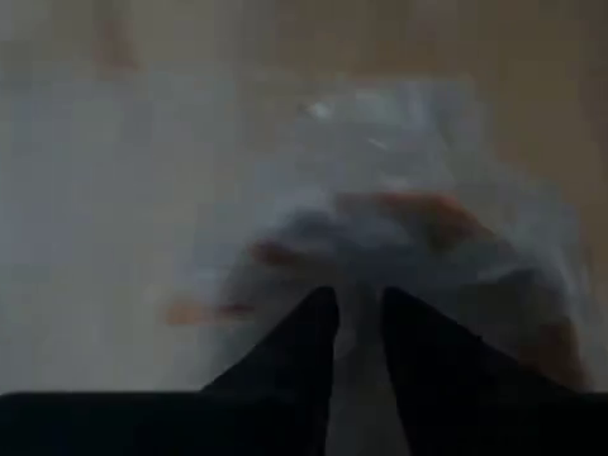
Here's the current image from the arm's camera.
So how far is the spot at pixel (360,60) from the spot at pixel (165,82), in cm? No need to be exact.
The direct distance between the spot at pixel (360,60) and the spot at pixel (165,82) works out to 11 centimeters.

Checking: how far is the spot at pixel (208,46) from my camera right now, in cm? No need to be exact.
Looking through the camera, the spot at pixel (208,46) is about 23 centimeters away.

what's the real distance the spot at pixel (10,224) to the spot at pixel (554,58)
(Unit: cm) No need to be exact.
Between the spot at pixel (10,224) and the spot at pixel (554,58), the distance is 30 centimeters.

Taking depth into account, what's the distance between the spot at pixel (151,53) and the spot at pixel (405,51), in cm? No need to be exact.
Measured point to point, the spot at pixel (151,53) and the spot at pixel (405,51) are 14 centimeters apart.

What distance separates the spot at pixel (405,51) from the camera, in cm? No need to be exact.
The spot at pixel (405,51) lies at roughly 22 centimeters from the camera.

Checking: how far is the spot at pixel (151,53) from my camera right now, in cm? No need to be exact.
The camera sees the spot at pixel (151,53) at a depth of 23 centimeters.

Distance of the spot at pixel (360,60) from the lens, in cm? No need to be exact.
The camera sees the spot at pixel (360,60) at a depth of 22 centimeters.

